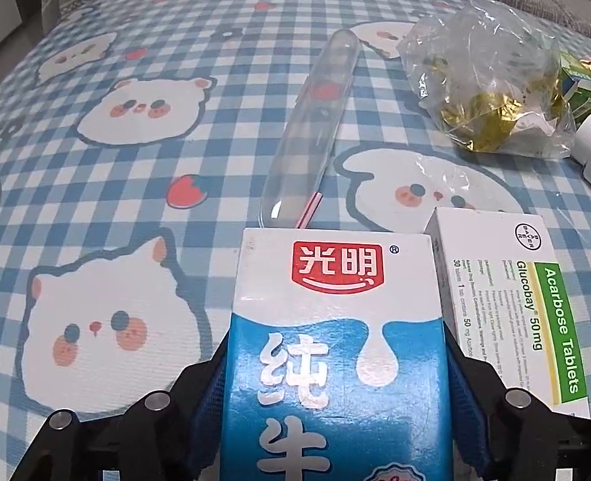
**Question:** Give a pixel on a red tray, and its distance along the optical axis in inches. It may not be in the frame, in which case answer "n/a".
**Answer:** n/a

**Question:** What depth would a depth sensor at the camera report for the white tablet box? Roughly is fine. Reply in plain English. It may not be in the frame, in which case answer "n/a".
**Answer:** As far as I can tell, the white tablet box is 5 inches from the camera.

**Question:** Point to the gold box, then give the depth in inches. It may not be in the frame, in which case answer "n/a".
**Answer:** n/a

**Question:** From where the camera stands, is the checked tablecloth located at x=110, y=42 or the spot at x=202, y=127 closer? Reply in plain English. It may not be in the frame, in which case answer "n/a".
**Answer:** The checked tablecloth located at x=110, y=42 and the spot at x=202, y=127 differ in depth, and the closer of them is the spot at x=202, y=127.

**Question:** Locate a blue-and-white milk carton with one point. It may not be in the frame, in which case answer "n/a".
**Answer:** x=334, y=330

